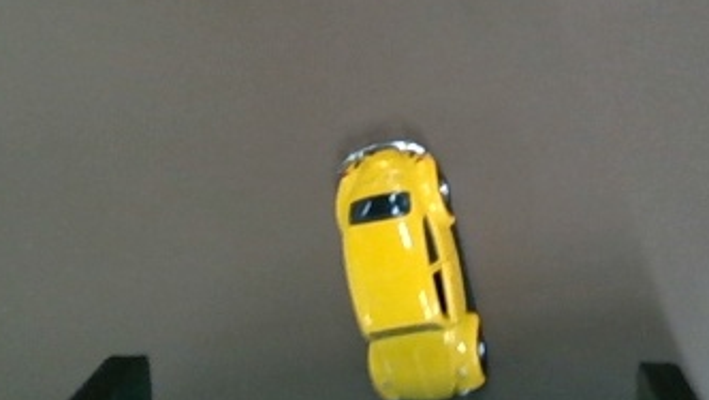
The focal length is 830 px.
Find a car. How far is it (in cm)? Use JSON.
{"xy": [408, 274], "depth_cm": 32.5}
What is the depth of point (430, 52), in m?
0.35
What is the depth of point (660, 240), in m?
0.34
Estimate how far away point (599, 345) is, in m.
0.34
